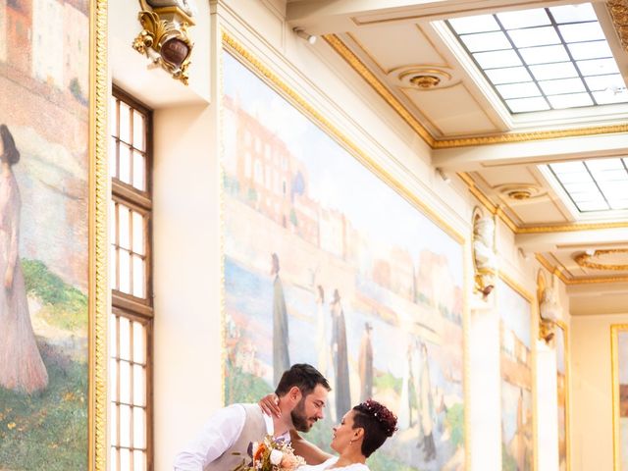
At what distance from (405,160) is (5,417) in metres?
12.6

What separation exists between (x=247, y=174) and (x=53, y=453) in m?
5.14

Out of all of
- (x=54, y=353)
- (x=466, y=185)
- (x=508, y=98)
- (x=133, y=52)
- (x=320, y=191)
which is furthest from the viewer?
(x=466, y=185)

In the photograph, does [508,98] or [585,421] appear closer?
[508,98]

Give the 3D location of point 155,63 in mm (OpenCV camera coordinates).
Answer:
(-1444, -1569, 11852)

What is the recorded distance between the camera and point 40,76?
31.4 feet

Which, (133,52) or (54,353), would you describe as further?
(133,52)

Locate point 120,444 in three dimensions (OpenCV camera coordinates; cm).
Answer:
(-179, 194, 1205)

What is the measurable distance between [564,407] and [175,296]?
24405 millimetres

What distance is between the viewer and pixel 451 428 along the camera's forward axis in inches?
903

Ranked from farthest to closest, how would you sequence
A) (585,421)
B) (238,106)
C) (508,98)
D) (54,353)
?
(585,421)
(508,98)
(238,106)
(54,353)

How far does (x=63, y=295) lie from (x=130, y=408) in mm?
2891

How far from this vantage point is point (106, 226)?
33.8 ft

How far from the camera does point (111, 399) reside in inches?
439

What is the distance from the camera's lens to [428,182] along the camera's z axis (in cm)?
2192

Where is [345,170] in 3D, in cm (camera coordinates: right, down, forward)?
(43, -88, 1755)

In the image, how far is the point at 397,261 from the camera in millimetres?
20078

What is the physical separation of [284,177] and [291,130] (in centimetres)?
66

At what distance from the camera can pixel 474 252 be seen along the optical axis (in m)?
25.3

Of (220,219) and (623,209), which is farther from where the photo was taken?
(623,209)

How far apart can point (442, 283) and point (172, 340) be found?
35.0 ft

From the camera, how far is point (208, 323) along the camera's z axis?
1267 cm

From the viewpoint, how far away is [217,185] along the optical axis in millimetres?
12883
